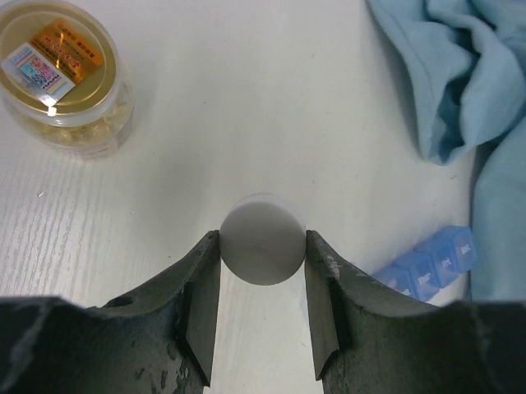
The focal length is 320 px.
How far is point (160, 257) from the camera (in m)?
0.208
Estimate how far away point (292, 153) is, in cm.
24.6
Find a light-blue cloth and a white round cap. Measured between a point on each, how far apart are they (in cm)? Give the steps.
Light-blue cloth: pixel (461, 48), depth ≈ 26.7 cm
White round cap: pixel (261, 233), depth ≈ 13.3 cm
Offset in the image plane ≈ 21.7 cm
Depth offset = 26.7 − 13.3 = 13.4 cm
Total distance = √(offset in the image plane² + depth offset²) = √(21.7² + 13.4²) = 25.5 cm
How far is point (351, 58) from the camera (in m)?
0.269
